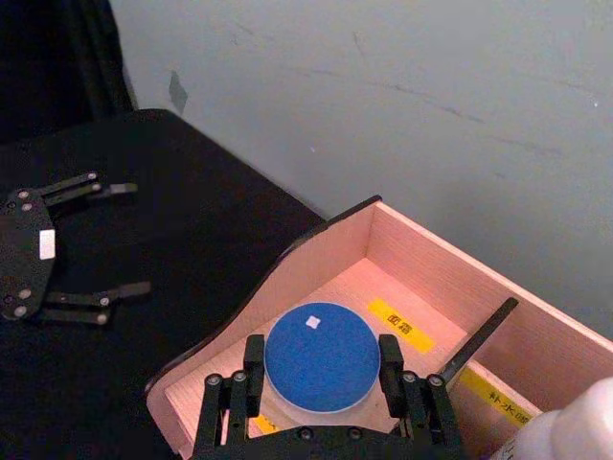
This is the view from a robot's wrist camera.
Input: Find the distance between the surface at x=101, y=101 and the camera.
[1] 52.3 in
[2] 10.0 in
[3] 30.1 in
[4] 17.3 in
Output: 3
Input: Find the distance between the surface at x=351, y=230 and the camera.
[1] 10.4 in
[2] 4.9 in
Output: 1
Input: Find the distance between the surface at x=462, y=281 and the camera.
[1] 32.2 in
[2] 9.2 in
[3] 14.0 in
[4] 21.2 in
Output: 2
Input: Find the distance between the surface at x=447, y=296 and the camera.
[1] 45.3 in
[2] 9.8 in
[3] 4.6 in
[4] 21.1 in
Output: 2
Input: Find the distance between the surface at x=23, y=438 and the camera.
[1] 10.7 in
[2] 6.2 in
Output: 1
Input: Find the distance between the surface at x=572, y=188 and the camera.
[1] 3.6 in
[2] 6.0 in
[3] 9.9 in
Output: 3
